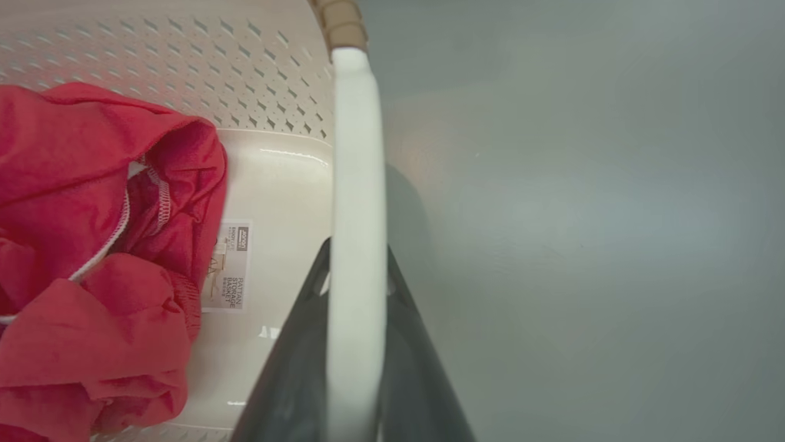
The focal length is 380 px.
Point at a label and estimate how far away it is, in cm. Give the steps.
Position in the image: (226, 282)
Edges: (222, 311), (232, 220)
Span in the image = sqrt((232 - 222)**2 + (311 - 220)**2) = 92 px
Real span ~ 5.2 cm
Distance = focal length * real span / span in the image = 380 * 5.2 / 92 = 21.5 cm
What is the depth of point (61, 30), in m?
0.16
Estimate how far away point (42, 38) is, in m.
0.16
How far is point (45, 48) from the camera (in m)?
0.16
